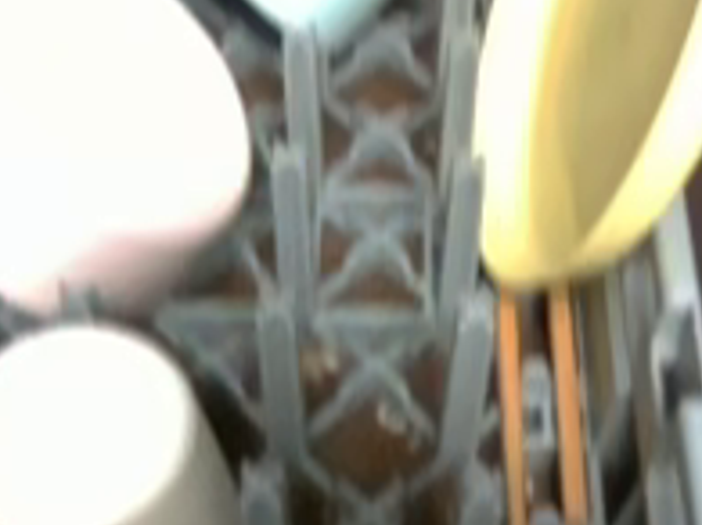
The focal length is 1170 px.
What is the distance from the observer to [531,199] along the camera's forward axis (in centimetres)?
40.2

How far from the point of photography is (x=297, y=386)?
1.118ft

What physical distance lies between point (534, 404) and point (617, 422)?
3.8cm

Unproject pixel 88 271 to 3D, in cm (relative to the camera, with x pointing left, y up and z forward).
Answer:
(7.6, -0.3, 34.6)

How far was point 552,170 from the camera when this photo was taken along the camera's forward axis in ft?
1.322

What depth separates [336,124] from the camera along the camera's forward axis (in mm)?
466

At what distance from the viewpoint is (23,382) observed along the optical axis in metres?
0.280

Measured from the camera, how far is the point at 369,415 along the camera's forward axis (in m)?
0.393

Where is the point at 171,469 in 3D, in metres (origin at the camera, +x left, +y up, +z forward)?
(0.041, -0.048, 0.270)

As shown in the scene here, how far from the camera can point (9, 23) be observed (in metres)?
0.338

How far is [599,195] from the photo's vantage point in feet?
1.185

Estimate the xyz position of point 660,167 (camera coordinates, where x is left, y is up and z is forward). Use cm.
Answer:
(-7.9, 2.4, 29.5)

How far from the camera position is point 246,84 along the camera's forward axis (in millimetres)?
486
